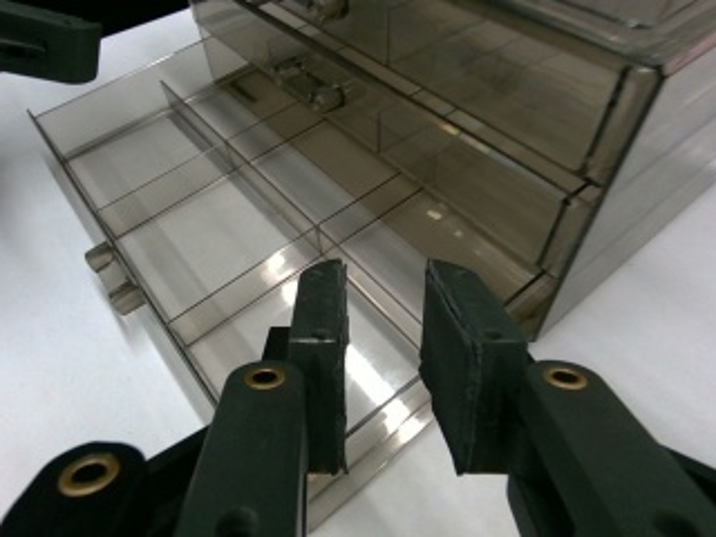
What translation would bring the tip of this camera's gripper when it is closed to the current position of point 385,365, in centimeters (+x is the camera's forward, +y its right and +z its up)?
(5.7, 0.5, -2.7)

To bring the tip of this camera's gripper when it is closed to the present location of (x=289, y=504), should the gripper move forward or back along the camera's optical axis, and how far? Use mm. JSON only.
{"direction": "back", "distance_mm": 66}

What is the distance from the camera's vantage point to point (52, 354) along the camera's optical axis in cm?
17.8

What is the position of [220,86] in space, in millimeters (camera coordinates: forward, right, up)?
(282, -81, 107)

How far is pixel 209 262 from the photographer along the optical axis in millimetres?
202

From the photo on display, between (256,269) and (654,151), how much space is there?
0.447ft

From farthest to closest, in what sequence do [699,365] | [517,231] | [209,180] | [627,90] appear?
[209,180], [699,365], [517,231], [627,90]

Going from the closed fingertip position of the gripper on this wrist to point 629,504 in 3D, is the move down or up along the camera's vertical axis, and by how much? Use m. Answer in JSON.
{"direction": "down", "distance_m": 0.016}

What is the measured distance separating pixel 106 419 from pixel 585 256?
161 mm

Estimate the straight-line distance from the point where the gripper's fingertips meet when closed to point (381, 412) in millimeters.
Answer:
38

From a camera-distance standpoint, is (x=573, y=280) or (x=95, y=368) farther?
(x=95, y=368)

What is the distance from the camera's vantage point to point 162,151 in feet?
0.822

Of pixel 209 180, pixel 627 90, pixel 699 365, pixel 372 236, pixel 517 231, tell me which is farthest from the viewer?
pixel 209 180

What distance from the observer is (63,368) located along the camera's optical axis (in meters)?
0.175

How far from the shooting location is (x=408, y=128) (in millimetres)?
159

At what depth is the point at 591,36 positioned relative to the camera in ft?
0.325

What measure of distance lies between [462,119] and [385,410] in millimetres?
84

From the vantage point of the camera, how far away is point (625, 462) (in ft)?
0.173

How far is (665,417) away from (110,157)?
0.876ft

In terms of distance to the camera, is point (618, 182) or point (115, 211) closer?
point (618, 182)

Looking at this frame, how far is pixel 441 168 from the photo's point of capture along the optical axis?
0.513 feet

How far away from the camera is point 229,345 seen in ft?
0.582

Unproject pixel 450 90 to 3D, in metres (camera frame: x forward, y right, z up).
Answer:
(0.137, 0.026, 0.050)

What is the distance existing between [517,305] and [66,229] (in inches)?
7.80

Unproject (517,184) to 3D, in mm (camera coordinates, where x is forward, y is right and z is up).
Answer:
(134, 43, 23)

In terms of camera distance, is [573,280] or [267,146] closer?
[573,280]
